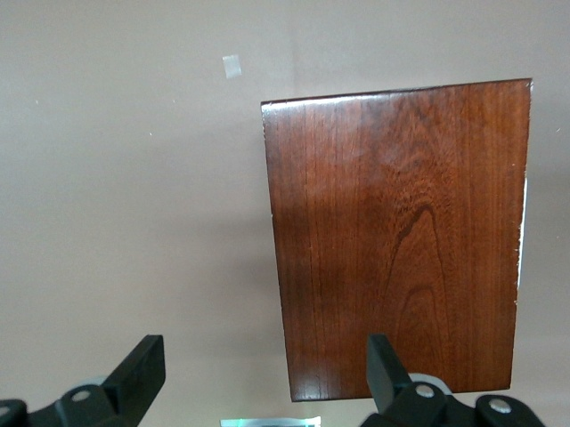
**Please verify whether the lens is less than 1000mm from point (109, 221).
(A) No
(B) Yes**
(B) Yes

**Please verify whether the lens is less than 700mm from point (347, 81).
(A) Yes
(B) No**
(A) Yes

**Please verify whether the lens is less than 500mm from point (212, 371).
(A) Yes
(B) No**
(B) No

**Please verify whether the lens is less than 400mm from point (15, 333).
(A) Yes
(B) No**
(B) No

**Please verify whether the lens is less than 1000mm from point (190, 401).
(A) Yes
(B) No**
(A) Yes

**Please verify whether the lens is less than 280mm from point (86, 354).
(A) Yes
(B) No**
(B) No

